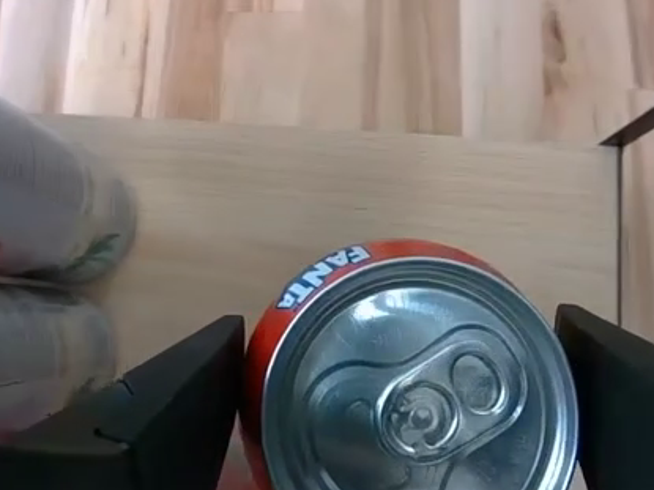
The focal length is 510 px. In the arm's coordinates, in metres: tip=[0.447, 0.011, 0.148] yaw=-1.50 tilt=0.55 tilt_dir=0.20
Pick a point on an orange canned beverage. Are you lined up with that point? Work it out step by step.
Orange canned beverage: pixel (410, 388)
Where the gripper would land: (378, 338)
Error right in the image ~ 0.006 m
Error up in the image ~ -0.009 m
Image right, in the arm's axes = (cos(yaw), sin(yaw)) = (cos(-1.50), sin(-1.50)) = (0.071, -0.997)
Image up, in the arm's axes = (-sin(yaw), cos(yaw)) = (0.997, 0.071)
Move = error right * image right + error up * image up = 0.006 * (0.071, -0.997) + (-0.009) * (0.997, 0.071) = (-0.009, -0.007) m
New position = tip + move = (0.447, 0.011) + (-0.009, -0.007) = (0.438, 0.004) m
Length of the move = sqrt((-0.009)**2 + (-0.007)**2) = 0.011 m
Lined up (within 0.02 m)? 0.011 < 0.02, so yes
